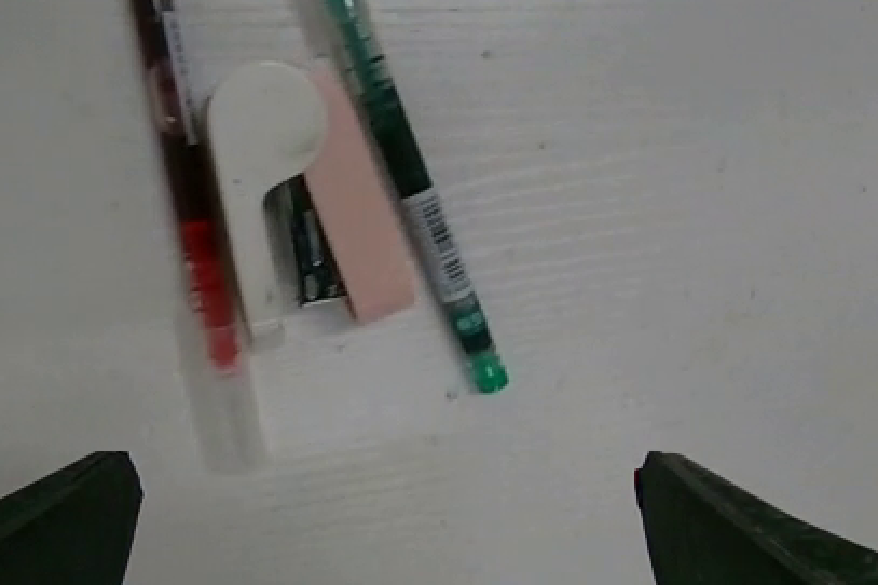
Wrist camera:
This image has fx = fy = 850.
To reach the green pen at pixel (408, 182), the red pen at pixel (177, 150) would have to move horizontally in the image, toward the right.
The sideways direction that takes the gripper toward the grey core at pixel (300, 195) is left.
